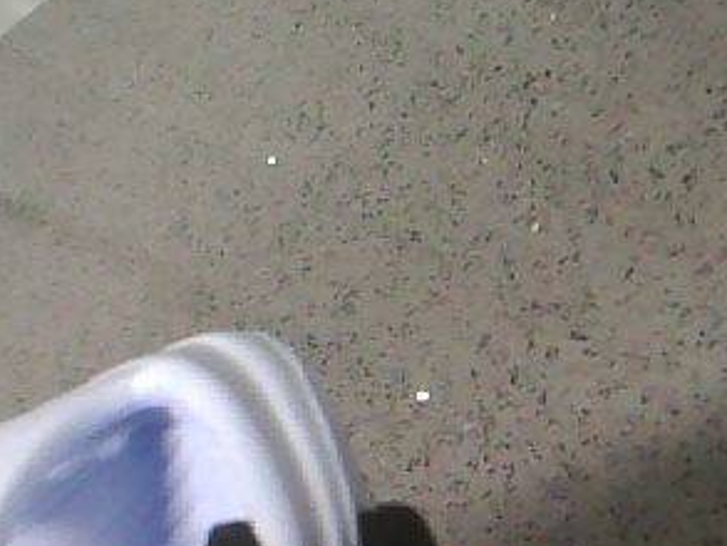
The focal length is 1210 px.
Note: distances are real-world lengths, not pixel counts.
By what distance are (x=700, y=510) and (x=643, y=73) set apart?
13.3 centimetres

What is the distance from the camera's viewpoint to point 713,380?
0.30 meters

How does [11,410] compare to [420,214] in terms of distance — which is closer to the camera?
[420,214]

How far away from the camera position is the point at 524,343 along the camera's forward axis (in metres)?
0.35

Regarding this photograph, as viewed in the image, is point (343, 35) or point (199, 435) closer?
point (199, 435)

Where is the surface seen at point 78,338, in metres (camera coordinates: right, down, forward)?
(-0.136, 0.031, 0.572)

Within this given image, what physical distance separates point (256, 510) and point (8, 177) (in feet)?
2.13

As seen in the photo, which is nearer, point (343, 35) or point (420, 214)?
point (420, 214)

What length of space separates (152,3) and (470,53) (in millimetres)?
281

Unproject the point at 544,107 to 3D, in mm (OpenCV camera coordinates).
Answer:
(57, -52, 385)

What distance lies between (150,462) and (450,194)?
10.09 inches

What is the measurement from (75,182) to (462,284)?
321mm

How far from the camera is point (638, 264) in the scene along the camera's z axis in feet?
1.09

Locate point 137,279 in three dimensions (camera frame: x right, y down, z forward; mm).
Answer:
(-103, 3, 549)

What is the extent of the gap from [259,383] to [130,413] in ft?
0.10

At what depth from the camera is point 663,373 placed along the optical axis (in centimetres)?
31.4

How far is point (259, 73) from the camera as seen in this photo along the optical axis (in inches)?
21.03

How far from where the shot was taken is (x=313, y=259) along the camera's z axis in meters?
0.45

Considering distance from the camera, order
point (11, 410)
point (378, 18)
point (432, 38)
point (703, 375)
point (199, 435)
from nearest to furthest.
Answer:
point (199, 435)
point (703, 375)
point (432, 38)
point (378, 18)
point (11, 410)

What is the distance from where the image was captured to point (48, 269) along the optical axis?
626 mm

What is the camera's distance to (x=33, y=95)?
0.74 meters

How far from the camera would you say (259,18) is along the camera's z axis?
0.55 m

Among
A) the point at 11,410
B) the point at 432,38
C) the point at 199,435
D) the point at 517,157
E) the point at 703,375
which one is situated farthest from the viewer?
the point at 11,410
